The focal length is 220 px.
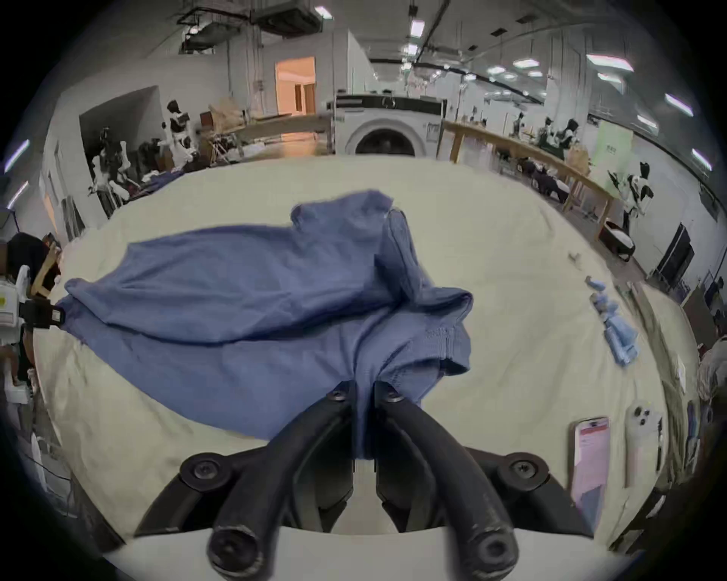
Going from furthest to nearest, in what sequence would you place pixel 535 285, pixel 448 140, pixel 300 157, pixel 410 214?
pixel 448 140
pixel 300 157
pixel 410 214
pixel 535 285

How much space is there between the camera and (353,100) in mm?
855

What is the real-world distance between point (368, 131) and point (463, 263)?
1.102 m

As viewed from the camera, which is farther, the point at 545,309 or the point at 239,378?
the point at 545,309

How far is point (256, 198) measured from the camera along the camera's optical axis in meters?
0.429

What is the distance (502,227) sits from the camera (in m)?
0.367

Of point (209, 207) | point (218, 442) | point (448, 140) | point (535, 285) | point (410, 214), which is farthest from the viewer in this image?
point (448, 140)

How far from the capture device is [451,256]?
0.294m

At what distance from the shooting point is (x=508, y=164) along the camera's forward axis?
150.88 inches

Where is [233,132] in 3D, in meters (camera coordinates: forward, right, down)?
(1.031, -0.888, -1.082)

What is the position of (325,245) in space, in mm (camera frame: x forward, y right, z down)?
(229, -41, -49)

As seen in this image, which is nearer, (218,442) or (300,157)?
(218,442)

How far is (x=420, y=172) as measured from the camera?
564 millimetres

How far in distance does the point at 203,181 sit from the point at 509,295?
0.992m

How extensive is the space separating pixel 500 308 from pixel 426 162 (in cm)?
64.4

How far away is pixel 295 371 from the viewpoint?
134 mm

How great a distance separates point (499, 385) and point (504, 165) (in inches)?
216.53

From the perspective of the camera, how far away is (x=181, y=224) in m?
0.370

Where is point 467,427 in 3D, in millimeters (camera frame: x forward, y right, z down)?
(146, 89, 118)

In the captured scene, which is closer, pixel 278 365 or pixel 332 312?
pixel 278 365

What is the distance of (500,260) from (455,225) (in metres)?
0.106

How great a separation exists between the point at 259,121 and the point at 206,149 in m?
3.525

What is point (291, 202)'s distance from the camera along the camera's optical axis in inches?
15.85
